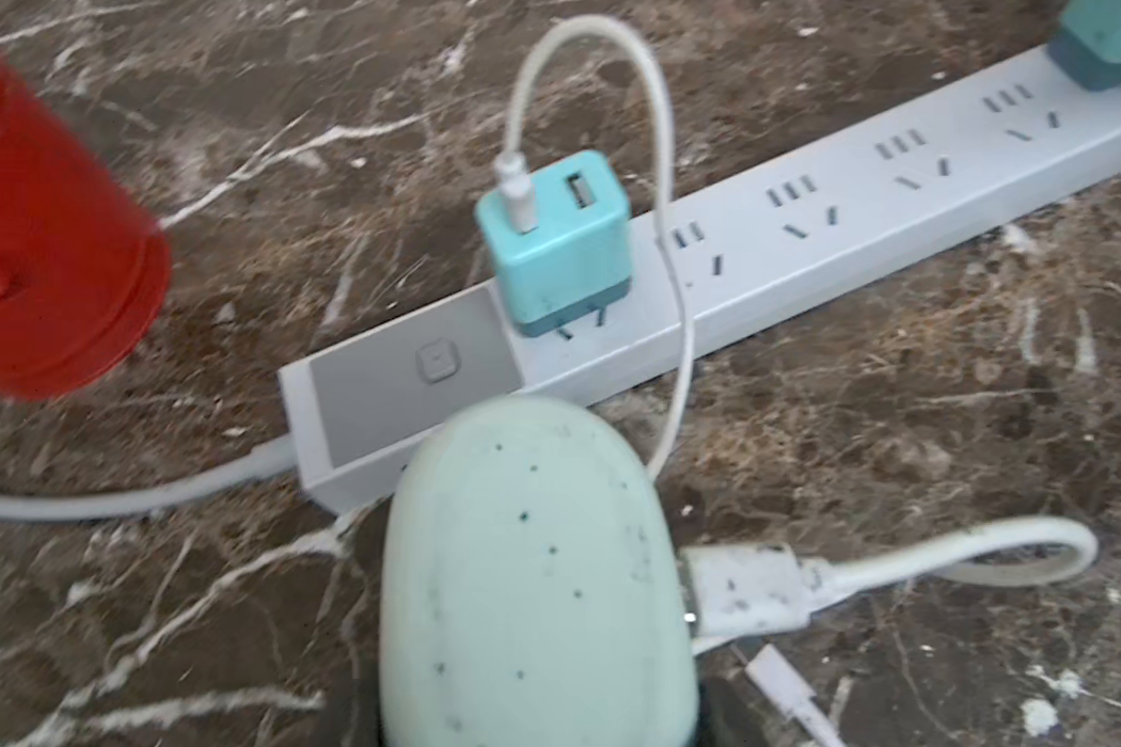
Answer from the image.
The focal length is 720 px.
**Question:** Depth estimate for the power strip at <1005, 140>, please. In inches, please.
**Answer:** Approx. 9.6 in.

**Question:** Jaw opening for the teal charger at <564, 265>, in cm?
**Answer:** Approx. 4.0 cm.

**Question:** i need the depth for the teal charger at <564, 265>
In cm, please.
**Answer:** Approx. 20.4 cm.

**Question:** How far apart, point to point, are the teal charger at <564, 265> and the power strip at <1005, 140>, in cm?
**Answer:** Approx. 16.2 cm.

